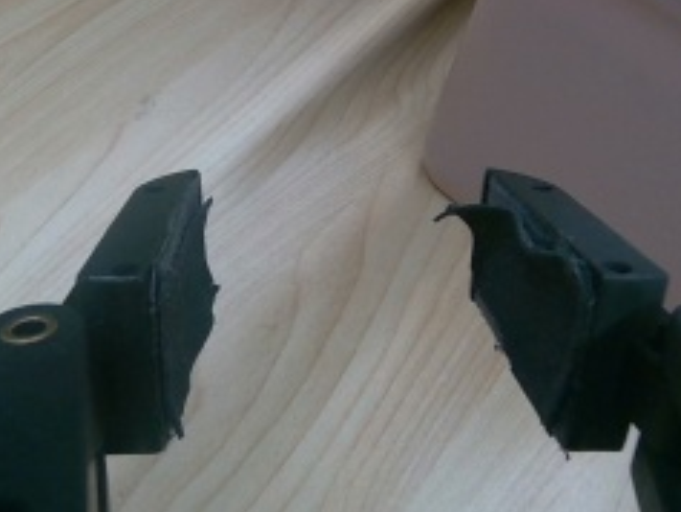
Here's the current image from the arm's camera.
**Question:** How far is the surface at [225, 478] from me, looking through this camera? Use cm. Use a full sentence.
**Answer:** The surface at [225, 478] lies at roughly 21 centimeters from the camera.

**Question:** Estimate the camera's range to the surface at [124, 401]. Use cm. Use a full sentence.
**Answer:** From the look of it, the surface at [124, 401] is 8 centimeters from the camera.

**Question:** How far is the surface at [21, 360] from me, looking through this camera? Use cm. Use a full sentence.
**Answer:** In this image, the depth of the surface at [21, 360] is roughly 7 centimeters.

**Question:** how far behind the surface at [530, 358], depth-wise, is the surface at [110, 142]? Use cm. Use a full sentence.
**Answer:** Along the depth axis, the surface at [110, 142] lies beyond the surface at [530, 358] by 16 centimeters.

**Question:** Determine whether the surface at [406, 211] is positioned farther from the camera than the surface at [191, 430]. Reply YES or NO.
**Answer:** YES.

**Question:** Roughly how far is the surface at [530, 358] from the surface at [21, 360] in the actual scene? Use cm. Use a full sentence.
**Answer:** The vector from the surface at [530, 358] to the surface at [21, 360] has a length of 7 centimeters.

